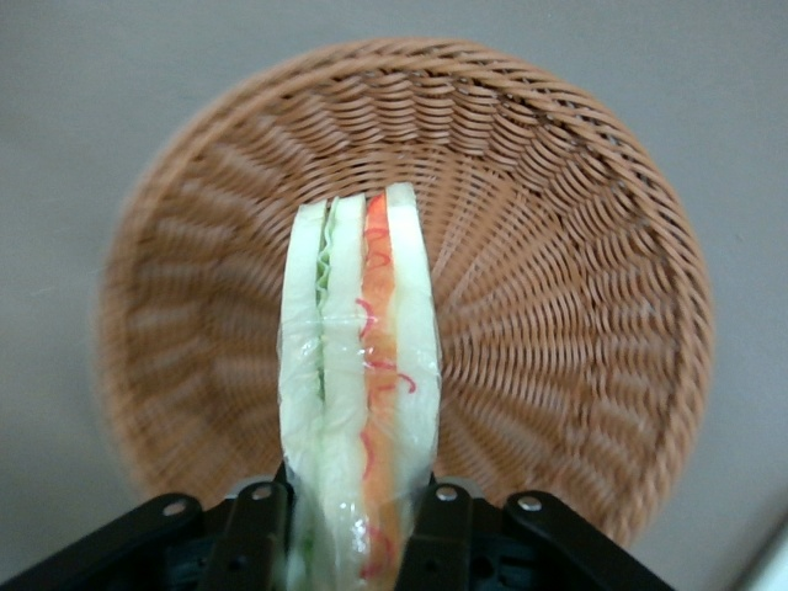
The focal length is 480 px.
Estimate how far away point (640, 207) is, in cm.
21.3
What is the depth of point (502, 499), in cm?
27.2
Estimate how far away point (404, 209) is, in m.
0.157
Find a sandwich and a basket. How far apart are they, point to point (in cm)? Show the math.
Sandwich: at (358, 395), depth: about 13.2 cm
Basket: at (579, 283), depth: about 26.2 cm
Gap across the image: about 11.6 cm
Depth gap = 26.2 - 13.2 = 13.0 cm
Total distance = sqrt(gap across the image^2 + depth gap^2) = sqrt(11.6^2 + 13.0^2) = 17.4 cm
